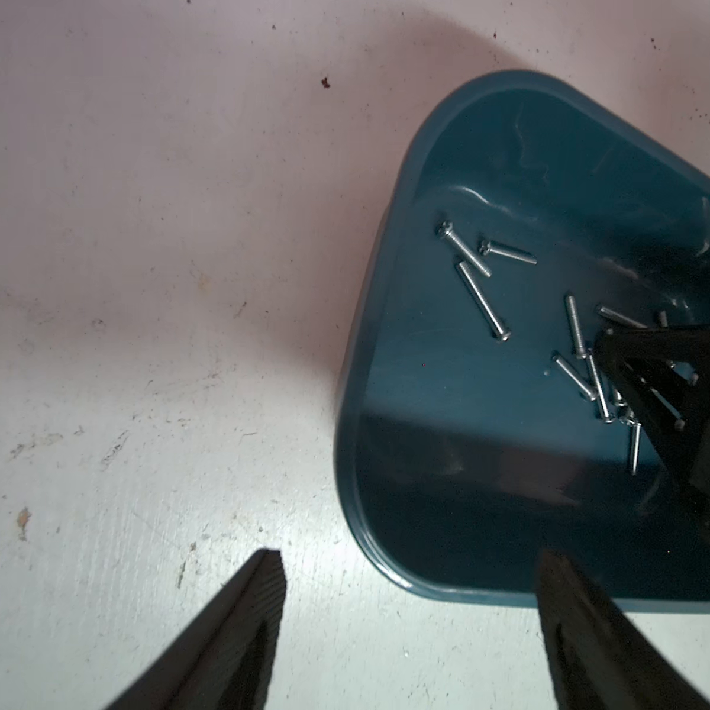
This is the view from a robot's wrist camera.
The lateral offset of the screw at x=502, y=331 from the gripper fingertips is 48 millimetres to the right.
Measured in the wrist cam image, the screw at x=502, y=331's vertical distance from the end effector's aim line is 6 millimetres up.
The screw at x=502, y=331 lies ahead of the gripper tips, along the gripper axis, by 118 millimetres.
